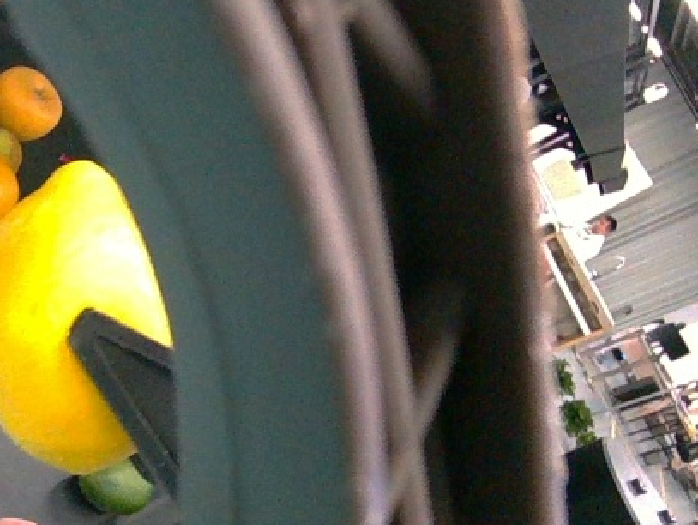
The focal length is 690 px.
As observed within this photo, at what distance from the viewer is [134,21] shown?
4.6 centimetres

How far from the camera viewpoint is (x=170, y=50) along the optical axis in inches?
1.81

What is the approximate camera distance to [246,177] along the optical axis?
4.9 centimetres

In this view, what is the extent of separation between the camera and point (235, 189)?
49 millimetres

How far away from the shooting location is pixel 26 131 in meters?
0.72

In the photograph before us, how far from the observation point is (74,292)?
0.466ft
